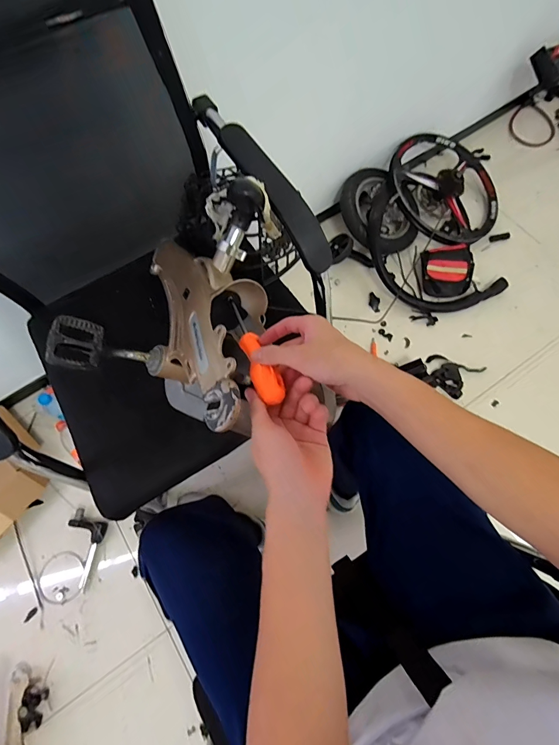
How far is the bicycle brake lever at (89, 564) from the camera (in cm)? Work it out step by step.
Opposite edges: (103, 520), (80, 592)
Actual size ~ 20.2 cm
Size in the image = sqrt((103 - 80)**2 + (592 - 520)**2) = 76 px
Focal length ~ 370 px
Depth = focal length * actual size / size in the image = 370 * 20.2 / 76 = 98.3 cm
